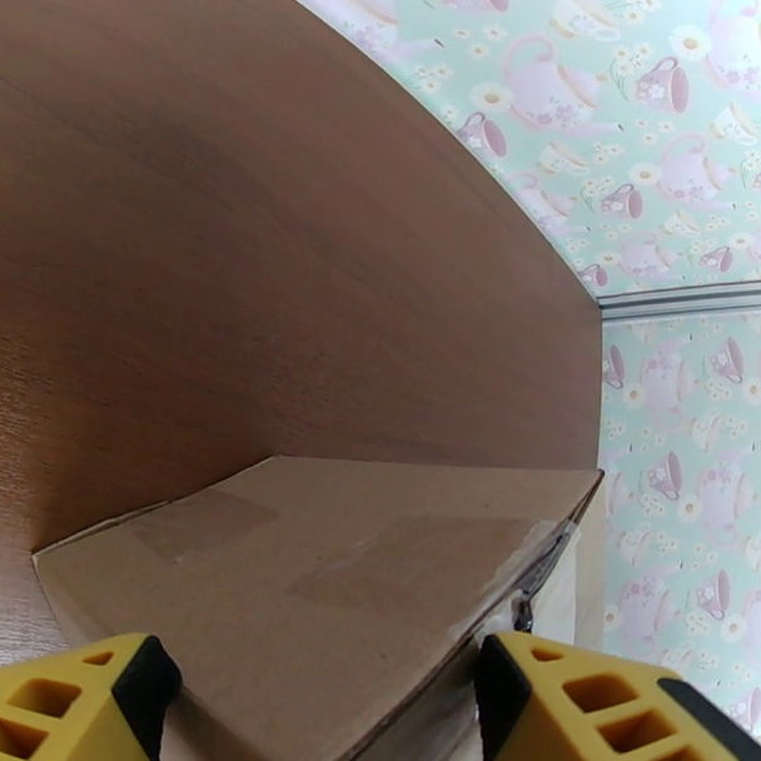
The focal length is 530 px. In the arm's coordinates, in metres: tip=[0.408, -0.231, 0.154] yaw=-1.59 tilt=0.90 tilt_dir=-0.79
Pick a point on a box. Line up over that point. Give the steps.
Box: at (318, 596)
Spot straight below the gripper: (337, 653)
Offset right in the image ~ 0.017 m (measured in the arm's xy plane; from this camera angle, the point appears left of the landing spot)
Offset up in the image ~ 0.003 m
Image right, in the arm's axes = (cos(yaw), sin(yaw)) = (cos(-1.59), sin(-1.59)) = (-0.019, -1.000)
Image up, in the arm's axes = (-sin(yaw), cos(yaw)) = (1.000, -0.019)
Move = offset right * image right + offset up * image up = 0.017 * (-0.019, -1.000) + 0.003 * (1.000, -0.019) = (0.003, -0.017) m
New position = tip + move = (0.408, -0.231) + (0.003, -0.017) = (0.411, -0.248) m
Distance to move = sqrt(0.003**2 + (-0.017)**2) = 0.017 m
Lined up already (within 0.02 m)? 0.017 < 0.02, so yes
